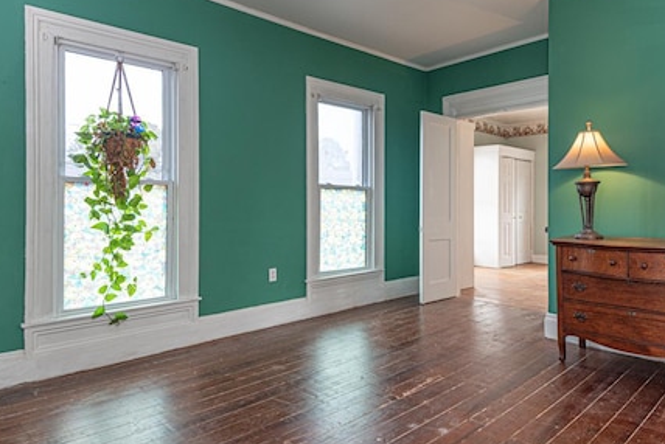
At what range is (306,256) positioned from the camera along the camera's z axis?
15.0 feet

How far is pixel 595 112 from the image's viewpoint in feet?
10.8

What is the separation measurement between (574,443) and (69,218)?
3254 mm

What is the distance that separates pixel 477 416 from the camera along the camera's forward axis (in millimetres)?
2342

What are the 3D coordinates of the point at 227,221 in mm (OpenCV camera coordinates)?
(-849, -11, 4042)

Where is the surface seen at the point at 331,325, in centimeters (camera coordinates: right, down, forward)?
(1, 93, 428)

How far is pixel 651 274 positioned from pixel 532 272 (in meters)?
5.02

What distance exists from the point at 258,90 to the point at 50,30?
153 cm

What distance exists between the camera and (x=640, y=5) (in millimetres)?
3003

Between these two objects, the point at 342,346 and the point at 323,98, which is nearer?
the point at 342,346

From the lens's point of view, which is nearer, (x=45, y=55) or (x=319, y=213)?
(x=45, y=55)

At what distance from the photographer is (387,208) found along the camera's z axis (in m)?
5.30

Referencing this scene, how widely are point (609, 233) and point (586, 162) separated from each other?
60cm

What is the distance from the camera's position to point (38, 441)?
2.36m

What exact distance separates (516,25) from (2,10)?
153 inches

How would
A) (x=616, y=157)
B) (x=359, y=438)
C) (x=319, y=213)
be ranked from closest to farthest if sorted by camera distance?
(x=359, y=438) < (x=616, y=157) < (x=319, y=213)

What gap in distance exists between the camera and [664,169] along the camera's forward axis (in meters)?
2.93

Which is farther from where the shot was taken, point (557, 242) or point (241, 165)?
point (241, 165)

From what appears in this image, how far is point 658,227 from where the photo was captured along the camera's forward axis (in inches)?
117

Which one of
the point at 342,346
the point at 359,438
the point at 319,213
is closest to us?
the point at 359,438

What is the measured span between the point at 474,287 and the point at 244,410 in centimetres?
409

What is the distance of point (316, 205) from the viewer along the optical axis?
4.61 metres

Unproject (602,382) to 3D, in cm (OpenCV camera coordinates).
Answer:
(164, 97, 269)
